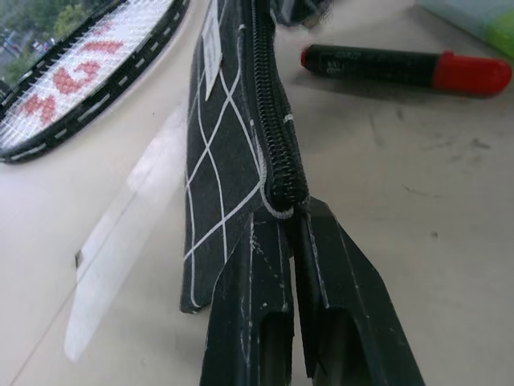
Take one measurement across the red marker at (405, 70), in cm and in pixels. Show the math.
Physical size ≈ 1.8 cm
Edges: (404, 84), (408, 52)
Apparent size = sqrt((408 - 404)^2 + (84 - 52)^2) = 32 px
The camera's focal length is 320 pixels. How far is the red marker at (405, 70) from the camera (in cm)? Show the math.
Depth = focal length * physical size / apparent size = 320 * 1.8 / 32 = 18.0 cm
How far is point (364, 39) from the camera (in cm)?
22.4
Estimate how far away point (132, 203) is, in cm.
23.1
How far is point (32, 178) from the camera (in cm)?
31.5
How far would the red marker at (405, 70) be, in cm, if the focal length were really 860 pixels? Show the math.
Depth = focal length * physical size / apparent size = 860 * 1.8 / 32 = 48.4 cm
